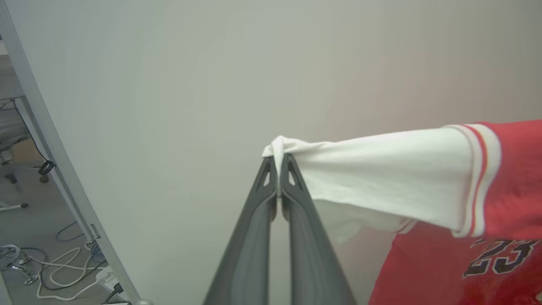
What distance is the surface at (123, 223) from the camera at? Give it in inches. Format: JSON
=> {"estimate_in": 13.6}
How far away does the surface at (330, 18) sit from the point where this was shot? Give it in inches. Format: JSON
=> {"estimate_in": 9.3}
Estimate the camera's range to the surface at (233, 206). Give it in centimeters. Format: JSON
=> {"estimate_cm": 32.5}
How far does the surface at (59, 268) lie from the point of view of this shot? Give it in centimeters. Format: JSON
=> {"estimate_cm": 80.3}
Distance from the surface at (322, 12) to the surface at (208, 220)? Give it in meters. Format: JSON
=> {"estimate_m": 0.334}
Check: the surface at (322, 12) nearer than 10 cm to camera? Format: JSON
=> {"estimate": false}
